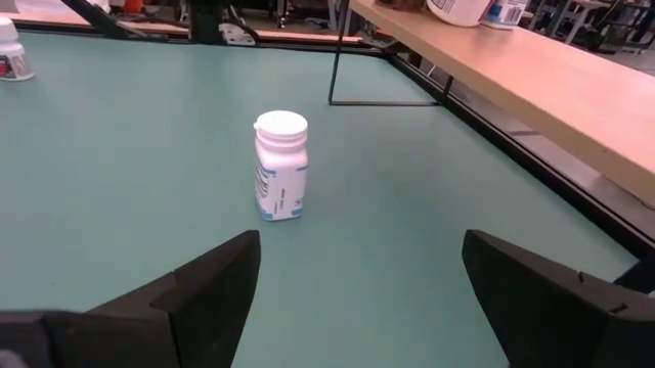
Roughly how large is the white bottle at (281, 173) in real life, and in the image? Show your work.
True size: about 9.0 cm
Edges: (280, 110), (282, 219)
Size in pixels = sqrt((282 - 280)^2 + (219 - 110)^2) = 109 px
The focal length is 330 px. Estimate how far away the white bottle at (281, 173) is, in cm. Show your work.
Depth = focal length * true size / size in pixels = 330 * 9.0 / 109 = 27.2 cm
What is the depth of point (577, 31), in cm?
497.8
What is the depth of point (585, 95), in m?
0.215
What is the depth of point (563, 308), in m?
0.066
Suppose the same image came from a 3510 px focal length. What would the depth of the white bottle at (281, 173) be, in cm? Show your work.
Depth = focal length * true size / size in pixels = 3510 * 9.0 / 109 = 289.8 cm
